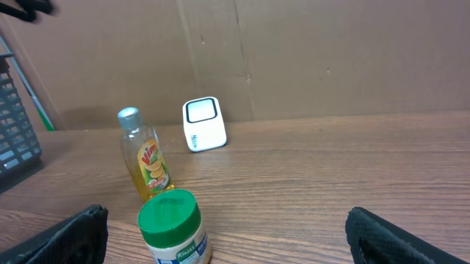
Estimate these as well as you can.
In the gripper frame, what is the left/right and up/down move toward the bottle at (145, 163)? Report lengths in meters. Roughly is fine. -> left: 0.14 meters / down: 0.13 meters
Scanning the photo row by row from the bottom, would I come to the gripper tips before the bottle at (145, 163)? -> yes
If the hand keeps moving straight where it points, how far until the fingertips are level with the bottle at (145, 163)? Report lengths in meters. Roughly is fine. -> 0.24 meters
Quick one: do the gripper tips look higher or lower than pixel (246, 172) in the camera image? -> lower
